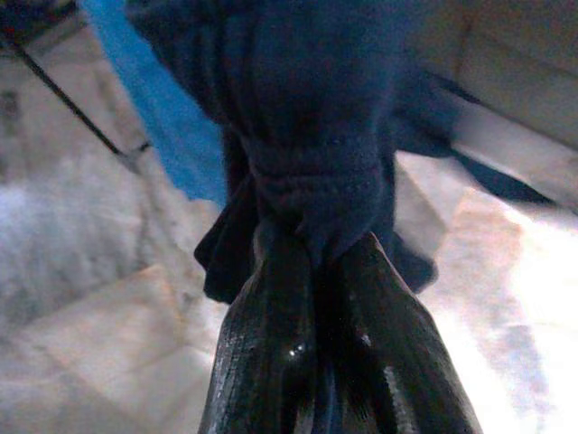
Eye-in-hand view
Work out whether point (500,363) or point (189,34) is the more distant one.

point (500,363)

Work out whether point (569,401) or point (59,309) is the more distant one.

point (59,309)

Work out whether point (480,290) or point (62,284) is the more distant one.

point (62,284)

Quick one: depth of point (556,349), in centimetres?

65.4

If you stretched a string from point (62,284) straight to point (59,309), how long would it be, in centimetres?

5.8

